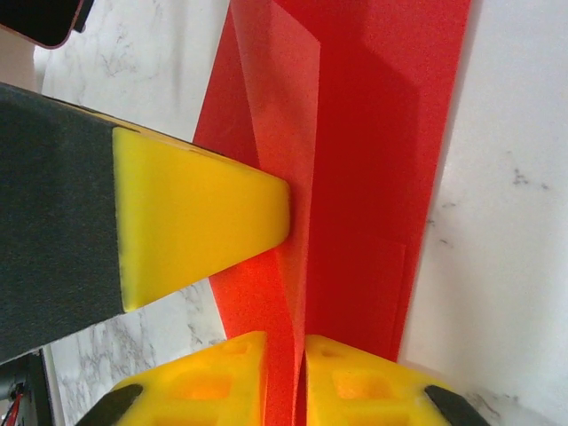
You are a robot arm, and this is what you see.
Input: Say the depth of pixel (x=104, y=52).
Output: 265 millimetres
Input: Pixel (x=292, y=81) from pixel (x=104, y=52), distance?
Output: 231 millimetres
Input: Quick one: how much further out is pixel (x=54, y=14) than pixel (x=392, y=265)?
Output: 22 millimetres
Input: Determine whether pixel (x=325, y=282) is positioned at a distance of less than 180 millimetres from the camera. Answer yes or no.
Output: Yes
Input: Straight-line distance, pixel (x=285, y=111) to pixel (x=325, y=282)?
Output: 52 millimetres
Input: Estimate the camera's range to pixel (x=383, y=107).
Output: 88 millimetres
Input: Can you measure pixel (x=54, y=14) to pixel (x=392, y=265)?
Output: 123 millimetres
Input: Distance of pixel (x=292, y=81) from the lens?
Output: 103 millimetres
